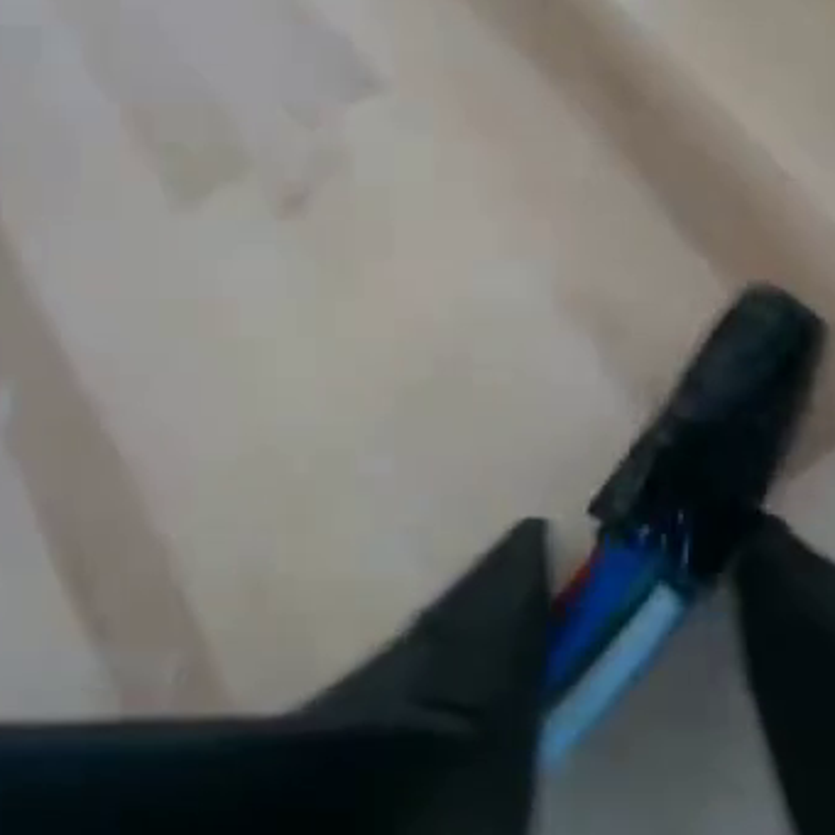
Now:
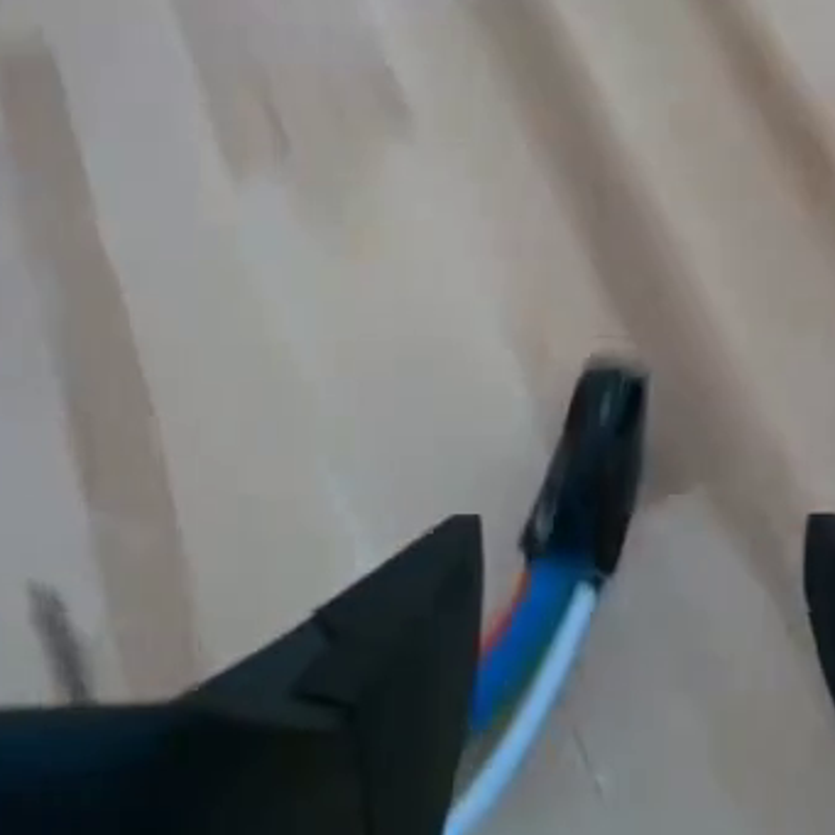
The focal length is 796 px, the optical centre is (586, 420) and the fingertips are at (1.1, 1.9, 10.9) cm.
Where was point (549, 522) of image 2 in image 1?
[638, 482]
